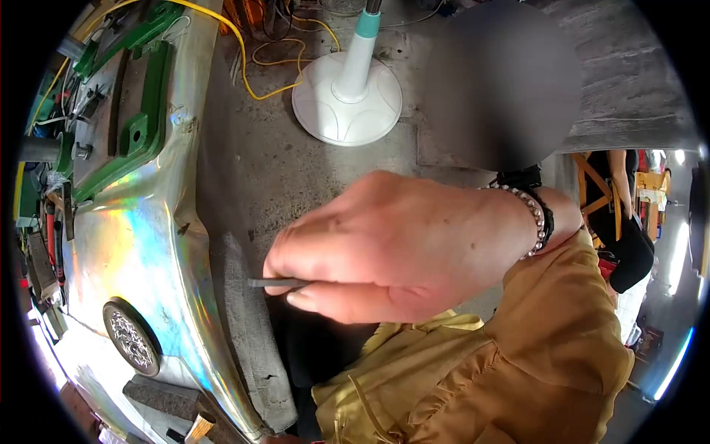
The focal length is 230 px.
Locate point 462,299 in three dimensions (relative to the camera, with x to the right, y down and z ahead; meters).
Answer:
(0.046, 0.036, 0.092)

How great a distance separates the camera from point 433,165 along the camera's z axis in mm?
785

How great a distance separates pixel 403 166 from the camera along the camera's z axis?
2.518 ft

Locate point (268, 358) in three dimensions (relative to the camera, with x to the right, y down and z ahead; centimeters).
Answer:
(-13.0, 19.5, 25.5)

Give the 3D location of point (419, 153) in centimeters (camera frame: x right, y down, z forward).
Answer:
(20.4, -23.3, 76.4)

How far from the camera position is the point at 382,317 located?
0.090 m

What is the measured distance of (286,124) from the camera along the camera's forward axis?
67.0 cm

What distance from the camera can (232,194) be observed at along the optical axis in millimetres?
328

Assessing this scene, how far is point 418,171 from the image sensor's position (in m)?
0.789

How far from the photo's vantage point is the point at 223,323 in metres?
0.221

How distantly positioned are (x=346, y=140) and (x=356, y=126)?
53mm

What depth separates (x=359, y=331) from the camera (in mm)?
304

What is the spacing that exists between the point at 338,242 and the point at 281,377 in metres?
0.319

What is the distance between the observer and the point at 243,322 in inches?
9.47
